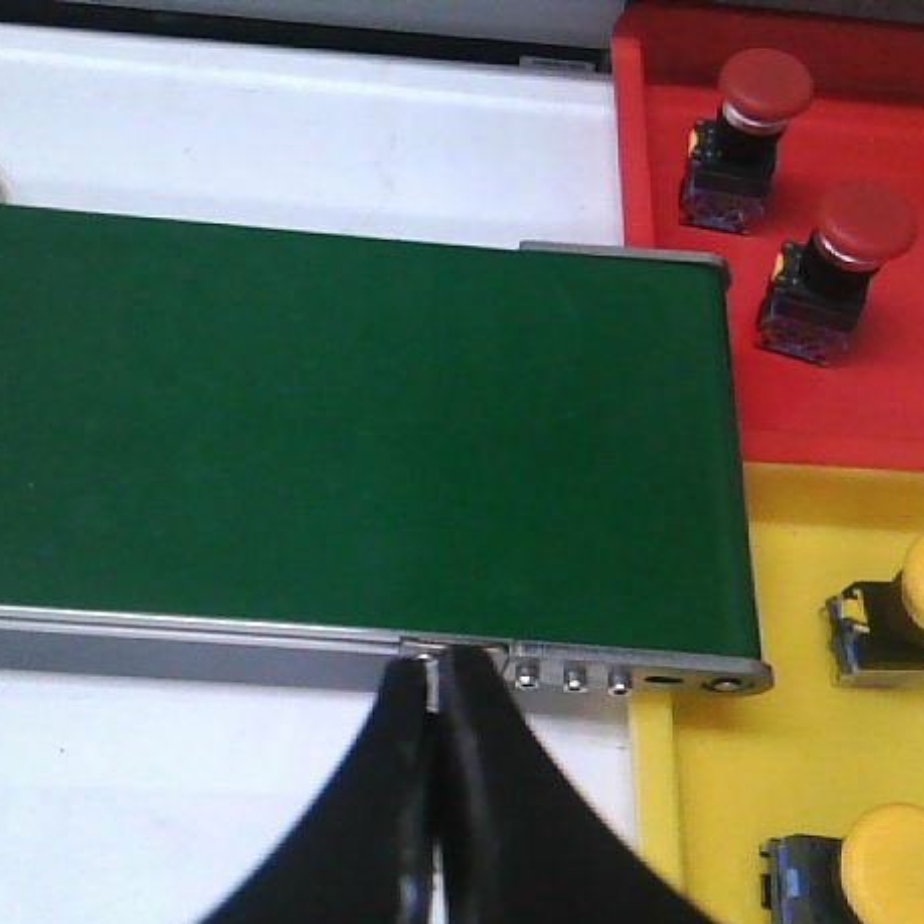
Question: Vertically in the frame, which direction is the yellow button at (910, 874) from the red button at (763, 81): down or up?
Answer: Down.

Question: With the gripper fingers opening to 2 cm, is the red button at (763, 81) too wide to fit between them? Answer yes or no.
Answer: Yes.

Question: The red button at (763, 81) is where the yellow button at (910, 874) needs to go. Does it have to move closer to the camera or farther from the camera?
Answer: Farther.

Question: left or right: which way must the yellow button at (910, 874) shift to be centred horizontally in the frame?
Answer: Left.

